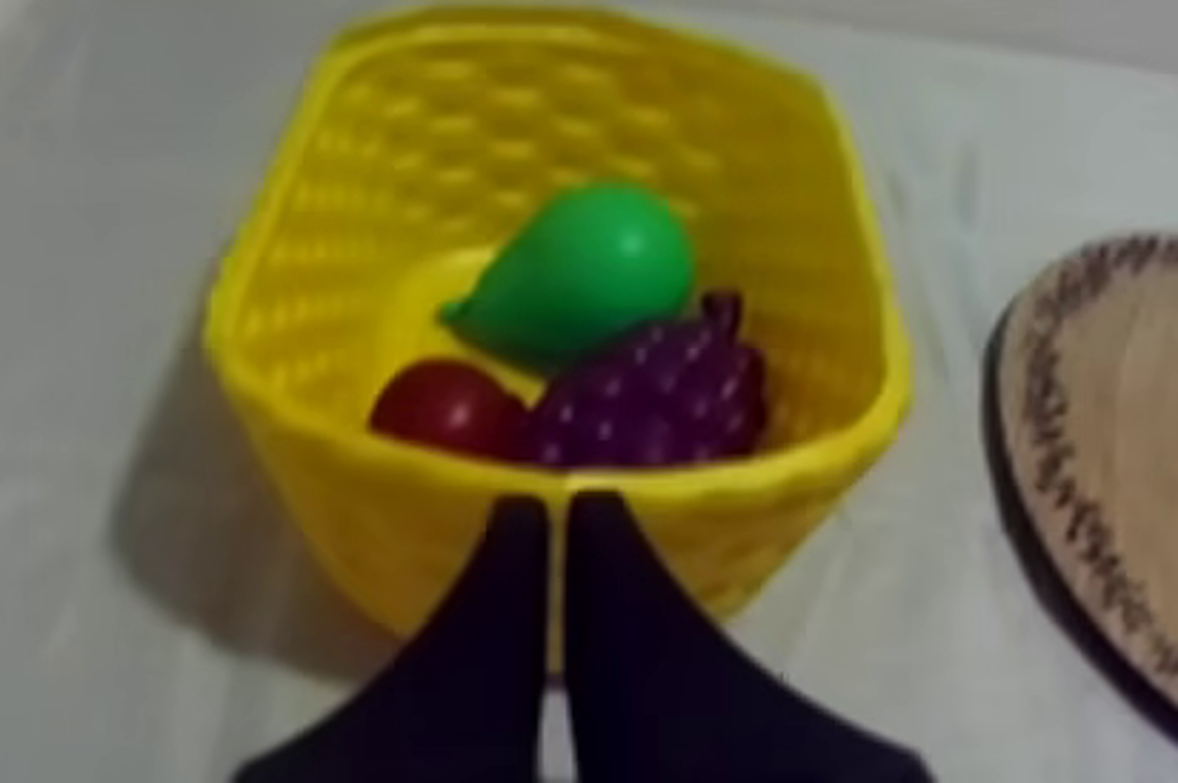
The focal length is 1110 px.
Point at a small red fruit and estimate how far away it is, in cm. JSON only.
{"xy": [444, 407], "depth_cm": 33.5}
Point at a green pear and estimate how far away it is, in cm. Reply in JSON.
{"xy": [578, 272], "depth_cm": 38.8}
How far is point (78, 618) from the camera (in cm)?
31.8
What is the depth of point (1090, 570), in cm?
33.3
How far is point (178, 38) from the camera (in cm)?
62.7
